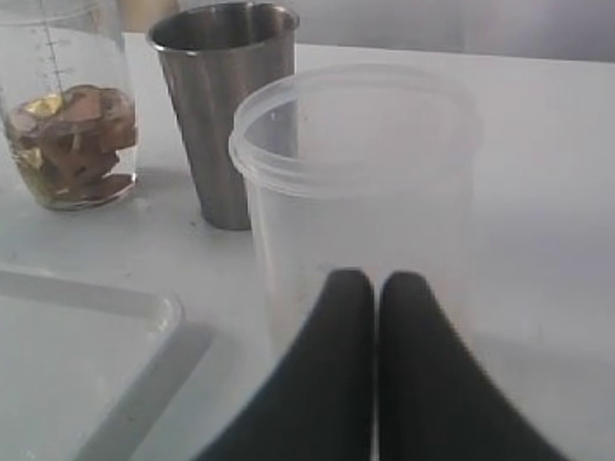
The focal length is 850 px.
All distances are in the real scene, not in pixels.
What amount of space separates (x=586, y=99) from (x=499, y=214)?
200mm

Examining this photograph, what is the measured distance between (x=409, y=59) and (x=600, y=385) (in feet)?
1.515

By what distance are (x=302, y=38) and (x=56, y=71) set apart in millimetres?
407

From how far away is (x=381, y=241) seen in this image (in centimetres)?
31.4

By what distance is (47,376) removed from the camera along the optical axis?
1.438ft

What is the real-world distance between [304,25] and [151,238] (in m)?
0.410

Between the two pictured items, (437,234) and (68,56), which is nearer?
(437,234)

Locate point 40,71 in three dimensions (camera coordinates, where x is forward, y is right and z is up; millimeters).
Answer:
(521, -161, 96)

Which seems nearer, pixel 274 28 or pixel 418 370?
pixel 418 370

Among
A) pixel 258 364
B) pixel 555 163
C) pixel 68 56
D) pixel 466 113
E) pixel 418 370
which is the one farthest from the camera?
pixel 555 163

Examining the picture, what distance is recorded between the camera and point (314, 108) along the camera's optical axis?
378 millimetres

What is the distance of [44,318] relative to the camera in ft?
1.577

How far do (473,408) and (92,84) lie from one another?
48.8cm

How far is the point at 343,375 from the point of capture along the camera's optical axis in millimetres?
90

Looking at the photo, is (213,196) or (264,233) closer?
(264,233)

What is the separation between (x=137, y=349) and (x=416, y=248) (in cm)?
18.7

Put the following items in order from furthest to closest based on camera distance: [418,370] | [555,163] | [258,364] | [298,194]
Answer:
[555,163], [258,364], [298,194], [418,370]

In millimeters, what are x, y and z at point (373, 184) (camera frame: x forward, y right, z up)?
(300, 23, 16)

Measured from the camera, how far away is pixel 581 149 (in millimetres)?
596

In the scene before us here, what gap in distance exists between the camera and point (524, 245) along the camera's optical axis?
49.8 centimetres

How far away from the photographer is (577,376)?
0.399 meters

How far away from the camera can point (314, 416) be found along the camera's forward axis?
0.271 ft

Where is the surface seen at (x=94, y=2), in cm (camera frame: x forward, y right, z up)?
(50.9, -12.7, 13.6)
